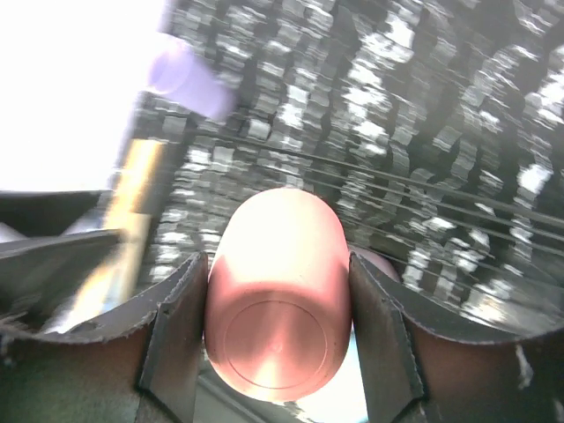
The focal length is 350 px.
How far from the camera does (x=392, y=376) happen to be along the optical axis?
0.276 feet

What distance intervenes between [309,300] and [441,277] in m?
0.324

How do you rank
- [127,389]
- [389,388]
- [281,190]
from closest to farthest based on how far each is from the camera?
[127,389] < [389,388] < [281,190]

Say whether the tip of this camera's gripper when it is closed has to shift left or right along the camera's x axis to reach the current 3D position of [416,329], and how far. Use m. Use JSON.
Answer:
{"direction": "right", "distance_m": 0.029}

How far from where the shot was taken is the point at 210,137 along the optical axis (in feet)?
1.998

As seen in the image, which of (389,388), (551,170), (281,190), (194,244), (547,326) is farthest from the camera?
(194,244)

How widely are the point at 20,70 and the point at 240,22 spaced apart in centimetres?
38.7

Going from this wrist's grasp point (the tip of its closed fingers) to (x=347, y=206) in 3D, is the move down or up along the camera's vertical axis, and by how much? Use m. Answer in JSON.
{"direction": "up", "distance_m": 0.031}

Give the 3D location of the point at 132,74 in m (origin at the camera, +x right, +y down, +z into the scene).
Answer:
(-0.329, -0.303, 0.737)

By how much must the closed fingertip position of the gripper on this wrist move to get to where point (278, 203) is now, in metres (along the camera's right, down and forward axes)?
(-0.001, -0.025, 0.007)

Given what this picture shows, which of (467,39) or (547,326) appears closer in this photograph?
(547,326)

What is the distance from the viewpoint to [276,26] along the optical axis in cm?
58.1

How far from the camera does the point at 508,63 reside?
1.292 feet

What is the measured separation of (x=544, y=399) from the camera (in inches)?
1.55

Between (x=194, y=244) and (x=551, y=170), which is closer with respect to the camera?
(x=551, y=170)

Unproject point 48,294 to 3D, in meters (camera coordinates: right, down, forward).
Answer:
(-0.152, 0.051, 0.219)

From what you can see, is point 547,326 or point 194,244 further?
point 194,244

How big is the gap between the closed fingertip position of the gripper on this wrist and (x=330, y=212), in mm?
36

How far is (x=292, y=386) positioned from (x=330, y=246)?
0.176 ft

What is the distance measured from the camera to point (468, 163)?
1.298 feet

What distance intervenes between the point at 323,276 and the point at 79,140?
0.730m

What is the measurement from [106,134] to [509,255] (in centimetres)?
74.8

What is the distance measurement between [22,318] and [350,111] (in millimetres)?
427

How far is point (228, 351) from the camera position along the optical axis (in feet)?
0.395

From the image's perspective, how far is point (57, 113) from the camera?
644 mm

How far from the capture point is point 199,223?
23.00 inches

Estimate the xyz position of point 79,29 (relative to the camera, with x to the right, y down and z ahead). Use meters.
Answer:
(-0.383, -0.346, 0.635)
